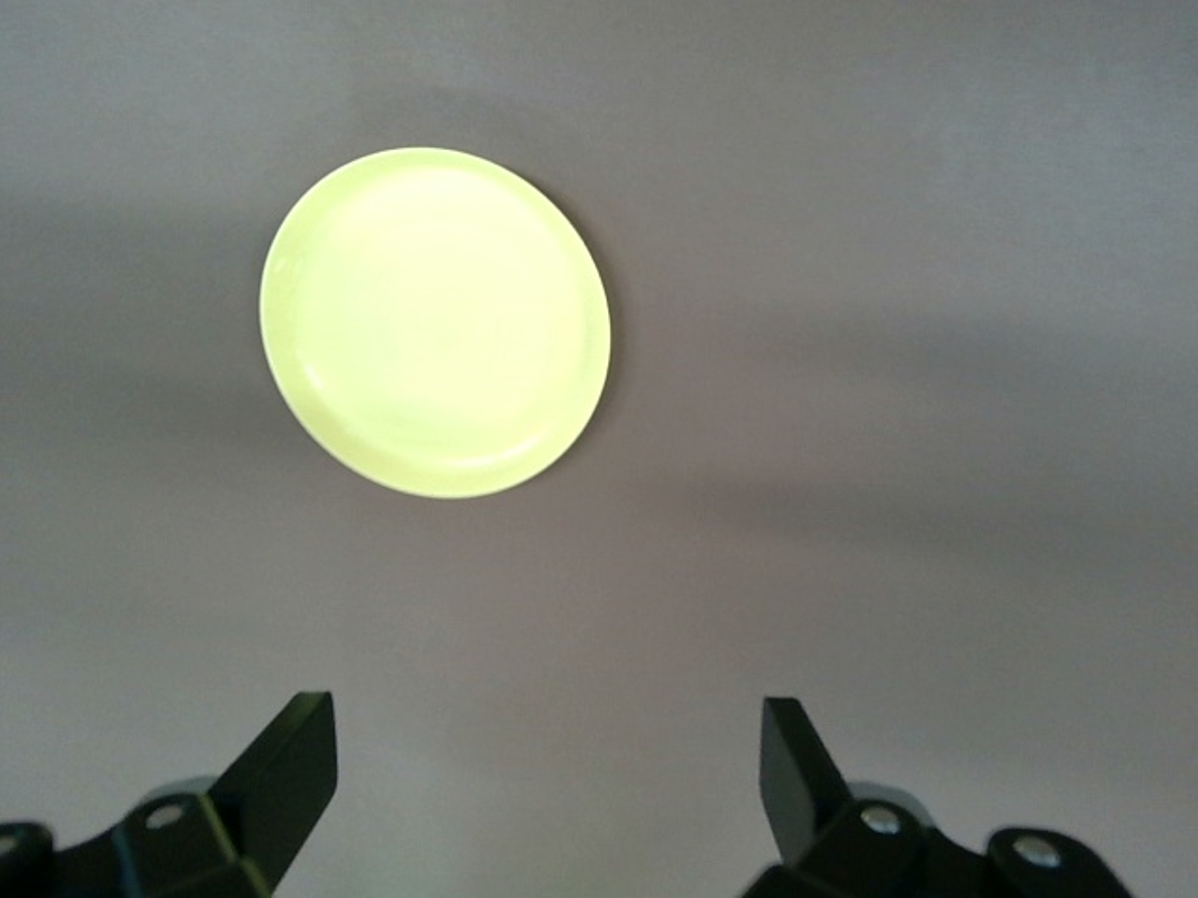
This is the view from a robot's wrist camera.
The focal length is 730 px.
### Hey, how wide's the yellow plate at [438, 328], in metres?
0.187 metres

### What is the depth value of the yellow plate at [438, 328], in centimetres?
39.4 centimetres

